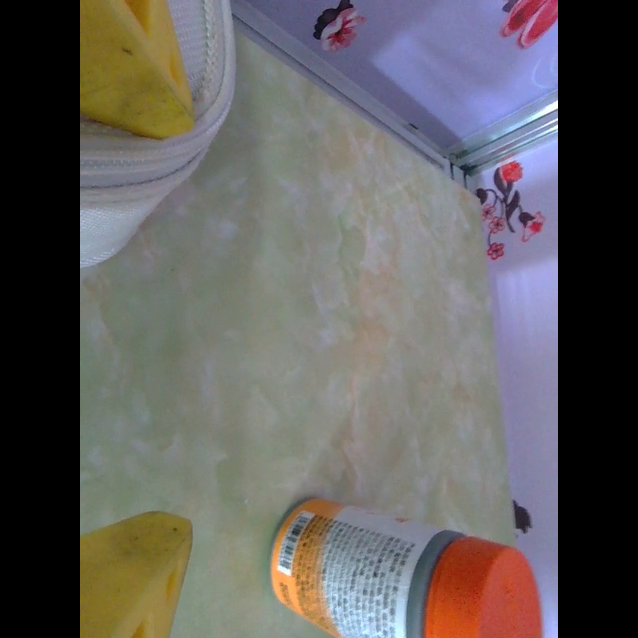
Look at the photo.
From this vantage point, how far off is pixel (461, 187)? Approx. 16 inches
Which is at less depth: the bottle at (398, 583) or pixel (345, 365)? The bottle at (398, 583)
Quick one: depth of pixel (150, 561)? Approx. 3 inches
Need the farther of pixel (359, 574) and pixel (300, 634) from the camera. Pixel (300, 634)
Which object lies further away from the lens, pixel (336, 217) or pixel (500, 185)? Pixel (500, 185)
